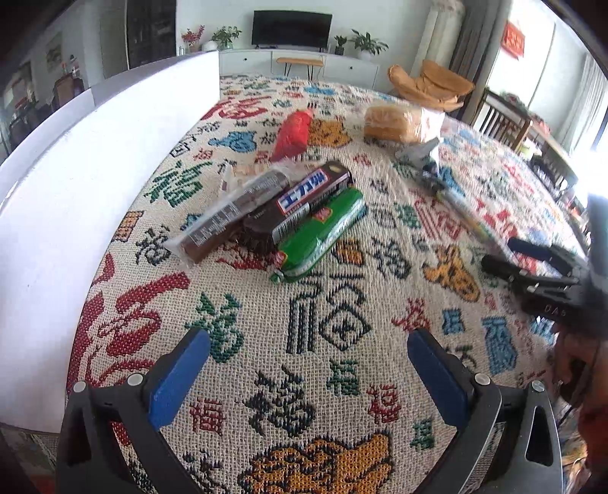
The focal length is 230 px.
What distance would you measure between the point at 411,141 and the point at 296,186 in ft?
0.556

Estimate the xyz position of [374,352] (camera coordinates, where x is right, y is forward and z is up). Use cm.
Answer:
(4.0, 12.8, -5.4)

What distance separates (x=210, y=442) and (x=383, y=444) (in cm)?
9.4

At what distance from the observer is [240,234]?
6.20 inches

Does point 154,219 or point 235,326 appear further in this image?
point 154,219

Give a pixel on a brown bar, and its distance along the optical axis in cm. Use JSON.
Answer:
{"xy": [232, 213], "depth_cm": 15.0}

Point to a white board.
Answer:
(57, 190)

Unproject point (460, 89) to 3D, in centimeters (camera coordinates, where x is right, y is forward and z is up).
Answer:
(146.3, 140.8, 165.0)

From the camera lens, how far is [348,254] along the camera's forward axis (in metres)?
0.167

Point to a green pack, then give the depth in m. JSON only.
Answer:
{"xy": [323, 232], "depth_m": 0.150}

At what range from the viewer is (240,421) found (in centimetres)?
9.8

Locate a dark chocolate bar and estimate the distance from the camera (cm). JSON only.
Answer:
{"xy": [300, 198], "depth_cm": 16.0}

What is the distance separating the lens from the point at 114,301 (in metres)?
0.121

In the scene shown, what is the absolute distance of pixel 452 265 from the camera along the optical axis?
17.3 centimetres

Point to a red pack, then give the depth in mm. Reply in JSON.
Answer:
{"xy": [293, 133], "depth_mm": 209}

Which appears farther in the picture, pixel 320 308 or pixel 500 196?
pixel 500 196

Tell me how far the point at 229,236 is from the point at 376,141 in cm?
24.3

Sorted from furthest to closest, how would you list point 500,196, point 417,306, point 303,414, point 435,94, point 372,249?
point 435,94
point 500,196
point 372,249
point 417,306
point 303,414

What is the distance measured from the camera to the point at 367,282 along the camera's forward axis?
0.155m

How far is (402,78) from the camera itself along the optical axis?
1.425m

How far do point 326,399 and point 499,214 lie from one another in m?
0.322

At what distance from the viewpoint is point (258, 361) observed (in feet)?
0.392
